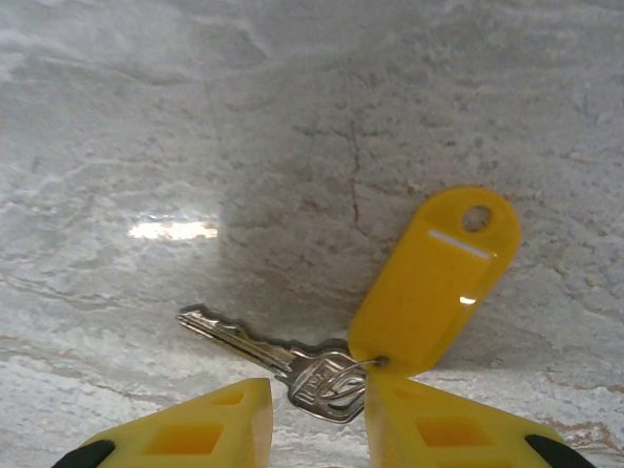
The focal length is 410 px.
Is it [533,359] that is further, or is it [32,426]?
[32,426]

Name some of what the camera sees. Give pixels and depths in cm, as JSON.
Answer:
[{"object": "yellow tag", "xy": [438, 276], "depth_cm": 8.4}, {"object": "silver key", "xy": [249, 344], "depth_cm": 10.0}]

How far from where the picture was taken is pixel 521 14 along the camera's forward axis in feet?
0.21

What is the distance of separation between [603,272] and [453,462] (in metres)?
0.06

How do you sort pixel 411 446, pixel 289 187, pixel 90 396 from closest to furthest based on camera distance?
pixel 411 446 < pixel 289 187 < pixel 90 396

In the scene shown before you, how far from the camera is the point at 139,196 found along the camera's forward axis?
3.35 inches

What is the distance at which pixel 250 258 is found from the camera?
0.09 m

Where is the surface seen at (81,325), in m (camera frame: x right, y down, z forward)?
(-0.058, 0.023, 0.102)

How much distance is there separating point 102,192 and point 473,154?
74 mm

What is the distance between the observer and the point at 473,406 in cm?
7.3

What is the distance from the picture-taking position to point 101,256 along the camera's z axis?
0.303ft

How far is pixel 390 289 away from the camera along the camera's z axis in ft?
0.29

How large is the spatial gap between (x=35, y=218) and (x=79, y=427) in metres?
0.07

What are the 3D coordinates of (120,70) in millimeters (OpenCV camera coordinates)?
(-35, -30, 74)

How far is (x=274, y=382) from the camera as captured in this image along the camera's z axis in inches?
4.18

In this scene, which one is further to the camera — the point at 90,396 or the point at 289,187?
the point at 90,396

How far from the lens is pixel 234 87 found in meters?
0.07

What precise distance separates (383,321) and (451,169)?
3.6cm
